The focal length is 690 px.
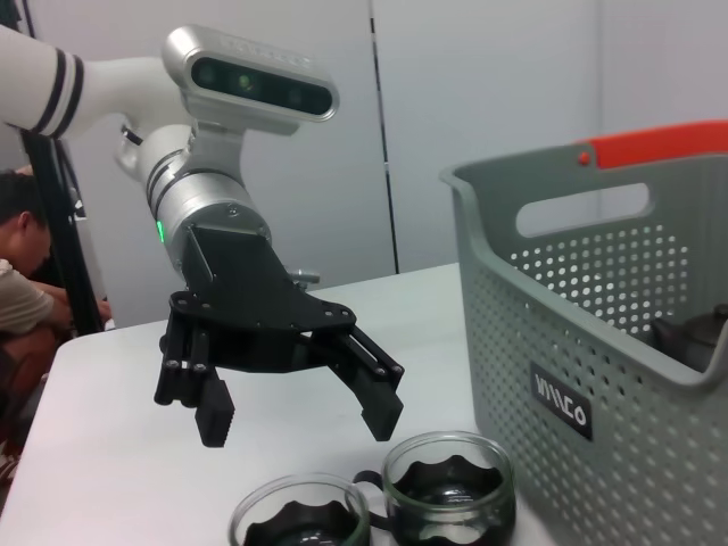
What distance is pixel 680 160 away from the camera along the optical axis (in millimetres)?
525

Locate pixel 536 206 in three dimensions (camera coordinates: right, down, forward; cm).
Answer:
(22.9, -9.7, 95.4)

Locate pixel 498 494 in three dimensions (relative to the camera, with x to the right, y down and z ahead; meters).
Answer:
(0.068, 0.115, 0.367)

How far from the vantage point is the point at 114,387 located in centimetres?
65.4

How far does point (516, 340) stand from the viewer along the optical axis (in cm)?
39.0

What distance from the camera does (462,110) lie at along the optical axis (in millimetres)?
905

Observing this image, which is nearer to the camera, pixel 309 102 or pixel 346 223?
pixel 309 102

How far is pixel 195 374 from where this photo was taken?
306 mm

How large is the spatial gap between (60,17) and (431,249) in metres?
0.53

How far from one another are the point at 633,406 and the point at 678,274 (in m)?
0.30

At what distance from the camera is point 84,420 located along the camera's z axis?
0.60 metres

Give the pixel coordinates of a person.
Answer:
(23, 286)

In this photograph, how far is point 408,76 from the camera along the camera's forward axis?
87.8 cm

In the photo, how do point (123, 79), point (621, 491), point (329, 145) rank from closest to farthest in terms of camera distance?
1. point (621, 491)
2. point (123, 79)
3. point (329, 145)

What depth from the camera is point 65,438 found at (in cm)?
57.6

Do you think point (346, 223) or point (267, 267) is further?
point (346, 223)

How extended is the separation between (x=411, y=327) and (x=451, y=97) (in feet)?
1.15

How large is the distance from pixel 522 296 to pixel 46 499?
372 mm
